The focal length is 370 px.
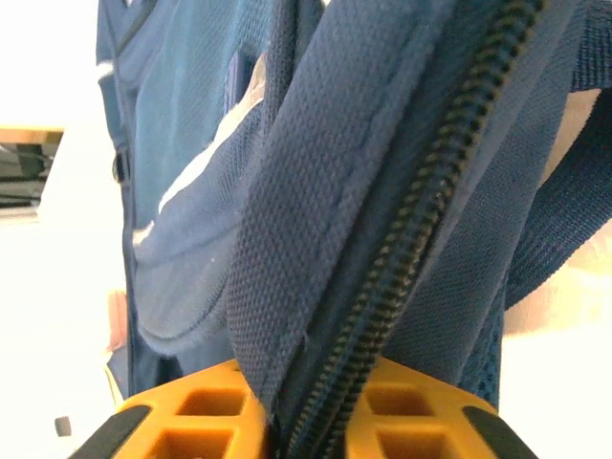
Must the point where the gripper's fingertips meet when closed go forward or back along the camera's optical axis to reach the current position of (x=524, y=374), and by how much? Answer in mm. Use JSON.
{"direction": "forward", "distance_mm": 67}

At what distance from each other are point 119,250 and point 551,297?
0.472 meters

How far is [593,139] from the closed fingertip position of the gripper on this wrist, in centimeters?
11.5

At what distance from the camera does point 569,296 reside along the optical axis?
146 mm

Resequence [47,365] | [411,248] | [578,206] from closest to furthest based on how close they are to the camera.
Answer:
[411,248] < [578,206] < [47,365]

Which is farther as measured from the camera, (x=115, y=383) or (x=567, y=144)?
(x=115, y=383)

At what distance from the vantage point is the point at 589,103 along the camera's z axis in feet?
0.437

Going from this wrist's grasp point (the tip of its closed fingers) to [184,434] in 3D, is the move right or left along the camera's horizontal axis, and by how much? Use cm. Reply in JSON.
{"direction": "left", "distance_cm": 2.1}

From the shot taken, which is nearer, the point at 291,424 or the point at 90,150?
the point at 291,424

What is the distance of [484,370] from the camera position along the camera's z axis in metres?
0.101

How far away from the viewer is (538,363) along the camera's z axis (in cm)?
15.6

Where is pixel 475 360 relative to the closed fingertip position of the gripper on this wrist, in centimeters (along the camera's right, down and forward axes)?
(4.4, 0.0, 0.5)

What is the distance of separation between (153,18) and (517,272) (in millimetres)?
231

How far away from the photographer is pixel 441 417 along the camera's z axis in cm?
6.0

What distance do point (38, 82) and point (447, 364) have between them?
672 mm

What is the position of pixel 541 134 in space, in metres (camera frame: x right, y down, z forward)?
(0.053, -0.021, 0.084)

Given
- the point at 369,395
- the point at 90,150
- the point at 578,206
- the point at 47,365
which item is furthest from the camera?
the point at 47,365

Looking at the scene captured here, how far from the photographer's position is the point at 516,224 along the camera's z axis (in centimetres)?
8.9

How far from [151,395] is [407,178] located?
5.8cm

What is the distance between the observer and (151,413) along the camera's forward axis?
0.201 feet

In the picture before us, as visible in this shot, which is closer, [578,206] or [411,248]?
[411,248]

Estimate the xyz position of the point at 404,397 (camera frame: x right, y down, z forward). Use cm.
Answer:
(1.9, 3.3, 7.2)

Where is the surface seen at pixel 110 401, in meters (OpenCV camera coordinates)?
(-0.313, 0.274, 0.586)

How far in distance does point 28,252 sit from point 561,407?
922 millimetres

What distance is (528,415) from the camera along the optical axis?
0.530 ft

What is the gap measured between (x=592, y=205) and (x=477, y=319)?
6.5 cm

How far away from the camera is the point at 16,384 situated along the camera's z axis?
692mm
